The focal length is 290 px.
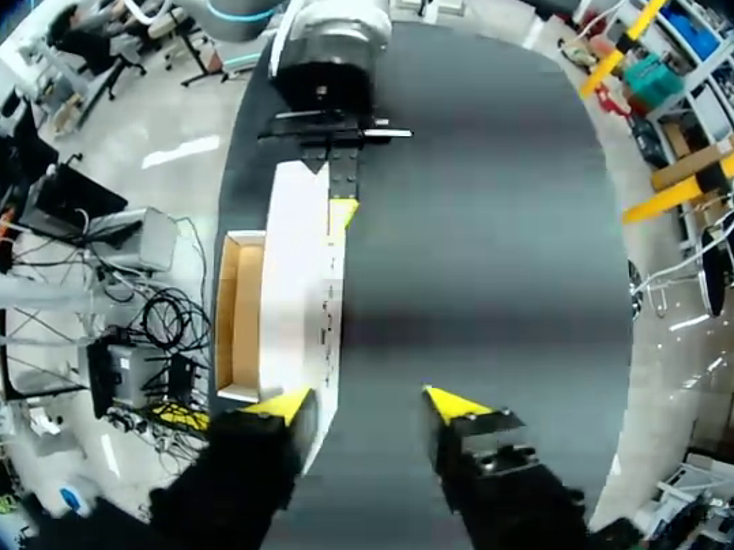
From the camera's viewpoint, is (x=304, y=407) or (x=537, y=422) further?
(x=537, y=422)

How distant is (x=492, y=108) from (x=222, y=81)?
1.700 m

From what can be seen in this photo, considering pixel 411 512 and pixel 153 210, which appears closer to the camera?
pixel 411 512

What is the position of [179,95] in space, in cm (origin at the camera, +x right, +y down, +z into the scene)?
(-123.4, -119.2, 130.0)

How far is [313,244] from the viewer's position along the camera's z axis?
0.178m

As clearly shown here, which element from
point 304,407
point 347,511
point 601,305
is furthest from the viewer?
point 601,305

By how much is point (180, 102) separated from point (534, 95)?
1911 millimetres

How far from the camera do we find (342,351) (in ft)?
1.110

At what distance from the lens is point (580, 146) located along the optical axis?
0.401 m

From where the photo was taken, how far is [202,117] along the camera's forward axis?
4.120 ft

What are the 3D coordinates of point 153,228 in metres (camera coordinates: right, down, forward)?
(-0.829, -0.187, 0.871)

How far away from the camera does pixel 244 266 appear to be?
1.153 feet

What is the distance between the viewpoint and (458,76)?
413 millimetres

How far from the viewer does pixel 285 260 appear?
143 mm

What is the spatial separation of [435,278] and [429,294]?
2.2 centimetres

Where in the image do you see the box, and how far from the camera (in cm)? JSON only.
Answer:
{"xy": [297, 285], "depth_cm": 14.5}

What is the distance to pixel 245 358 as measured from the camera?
333 mm

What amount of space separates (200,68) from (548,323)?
2101mm
